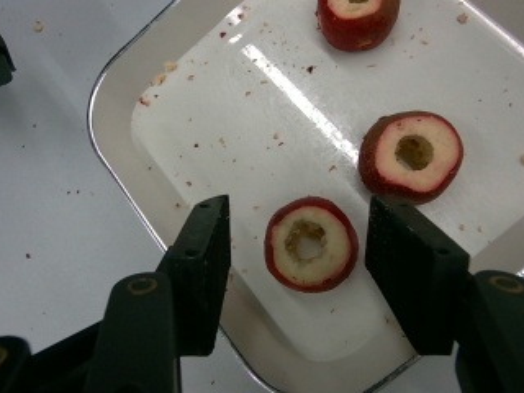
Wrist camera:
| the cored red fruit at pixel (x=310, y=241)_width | 3 centimetres |
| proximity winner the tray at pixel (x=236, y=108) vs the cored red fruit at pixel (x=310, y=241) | The cored red fruit |
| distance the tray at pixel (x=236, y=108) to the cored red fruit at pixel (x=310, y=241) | 6 centimetres |
